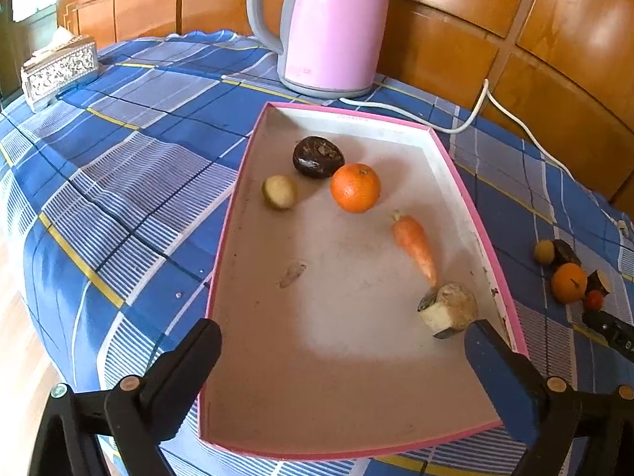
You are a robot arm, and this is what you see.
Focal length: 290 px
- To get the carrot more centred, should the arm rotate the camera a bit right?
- Yes
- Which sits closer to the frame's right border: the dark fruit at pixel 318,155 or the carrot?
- The carrot
